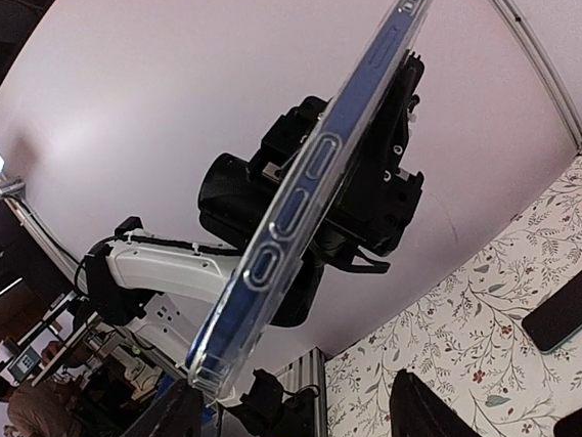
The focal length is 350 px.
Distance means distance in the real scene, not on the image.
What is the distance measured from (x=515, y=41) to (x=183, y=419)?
2.446 feet

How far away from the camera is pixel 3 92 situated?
56.8 centimetres

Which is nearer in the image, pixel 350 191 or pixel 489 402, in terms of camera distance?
pixel 350 191

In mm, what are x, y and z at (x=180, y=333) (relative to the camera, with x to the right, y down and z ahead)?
(-148, 153, 435)

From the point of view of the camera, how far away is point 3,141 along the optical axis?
605mm

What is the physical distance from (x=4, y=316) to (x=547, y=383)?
5.726 metres

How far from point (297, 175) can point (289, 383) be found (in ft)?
2.274

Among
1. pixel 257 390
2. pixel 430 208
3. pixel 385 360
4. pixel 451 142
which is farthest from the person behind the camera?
pixel 430 208

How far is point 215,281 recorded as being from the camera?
32.8cm

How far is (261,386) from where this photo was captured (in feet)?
1.573

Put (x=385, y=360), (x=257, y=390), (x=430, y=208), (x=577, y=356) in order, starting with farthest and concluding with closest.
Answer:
1. (x=430, y=208)
2. (x=385, y=360)
3. (x=257, y=390)
4. (x=577, y=356)

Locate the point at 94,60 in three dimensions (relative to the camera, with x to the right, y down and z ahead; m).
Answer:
(-0.378, -0.303, 0.551)

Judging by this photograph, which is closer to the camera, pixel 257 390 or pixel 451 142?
pixel 257 390

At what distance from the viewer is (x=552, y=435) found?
9.27 inches

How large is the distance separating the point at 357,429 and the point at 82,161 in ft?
2.282

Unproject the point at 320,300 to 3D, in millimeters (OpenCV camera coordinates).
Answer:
(60, 165, 689)

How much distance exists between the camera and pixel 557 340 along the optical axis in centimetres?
30.8

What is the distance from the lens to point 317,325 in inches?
27.85

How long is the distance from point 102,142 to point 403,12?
2.144ft

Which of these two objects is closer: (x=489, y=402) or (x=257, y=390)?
(x=489, y=402)

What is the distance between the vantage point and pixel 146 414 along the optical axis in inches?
2.78

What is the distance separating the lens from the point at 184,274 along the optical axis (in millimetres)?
339

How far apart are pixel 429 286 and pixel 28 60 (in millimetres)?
980
